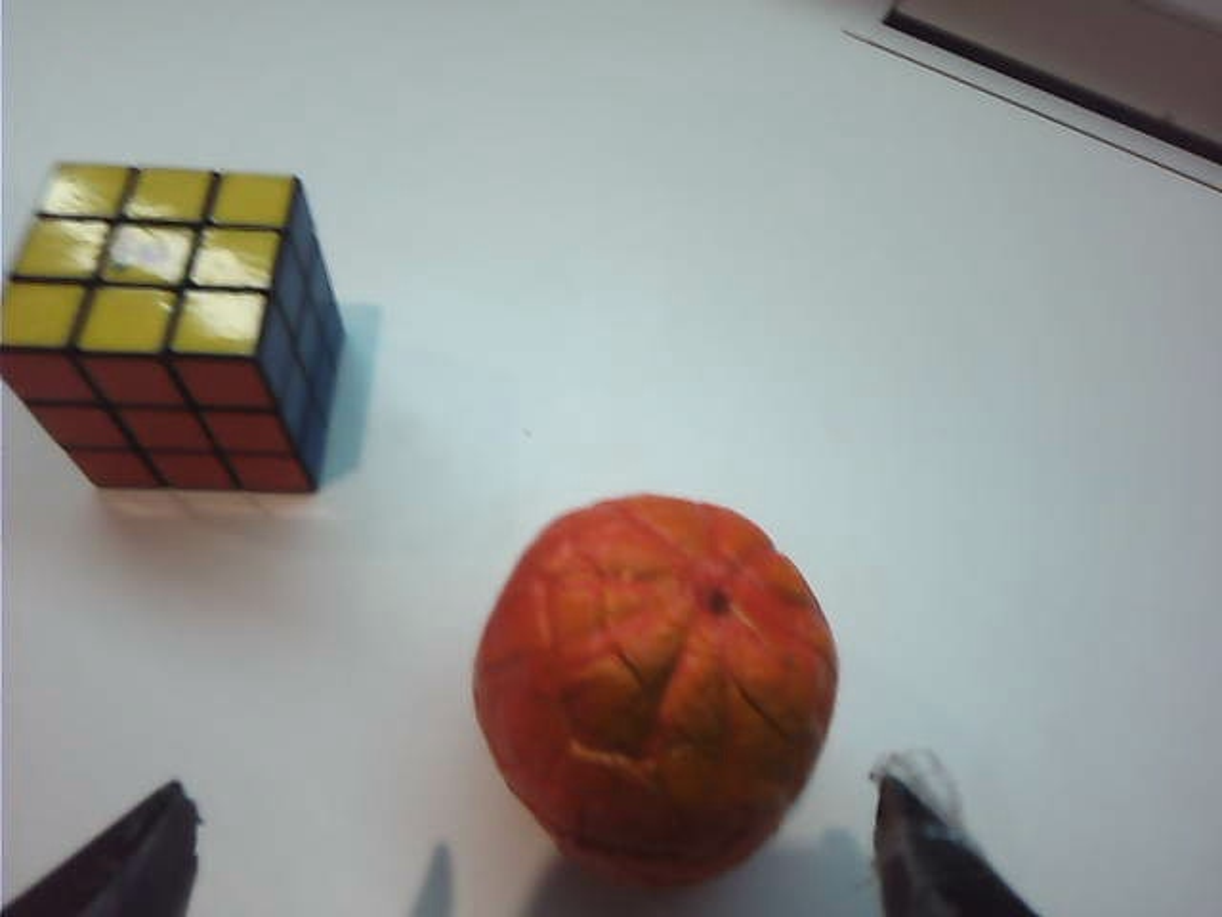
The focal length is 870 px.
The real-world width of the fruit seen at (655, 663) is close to 6.4 centimetres.
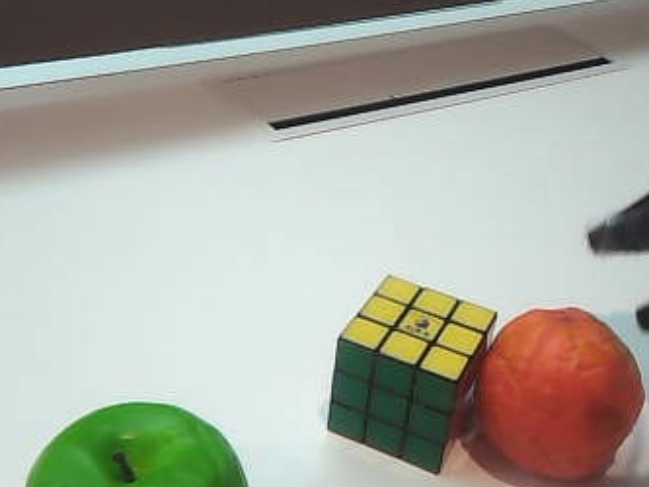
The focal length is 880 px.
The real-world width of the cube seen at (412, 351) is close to 6.1 centimetres.
